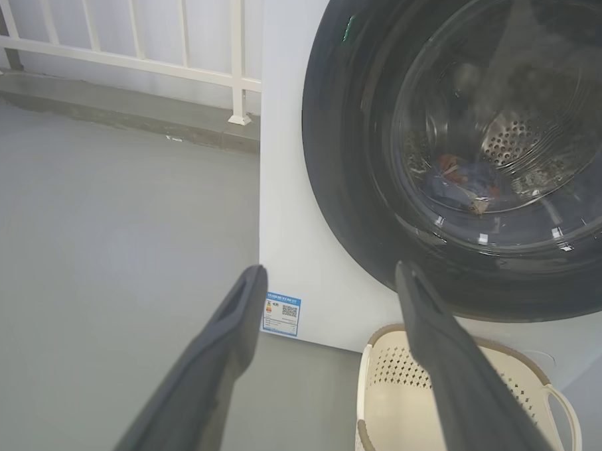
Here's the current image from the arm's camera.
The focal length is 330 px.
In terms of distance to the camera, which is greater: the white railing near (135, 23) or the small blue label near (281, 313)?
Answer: white railing
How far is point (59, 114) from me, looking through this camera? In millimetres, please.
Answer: 1282
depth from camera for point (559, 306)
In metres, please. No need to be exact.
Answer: 0.37
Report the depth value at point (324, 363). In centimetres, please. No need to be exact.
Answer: 59
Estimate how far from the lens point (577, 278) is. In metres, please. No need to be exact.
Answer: 0.36
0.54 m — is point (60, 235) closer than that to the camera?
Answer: No.
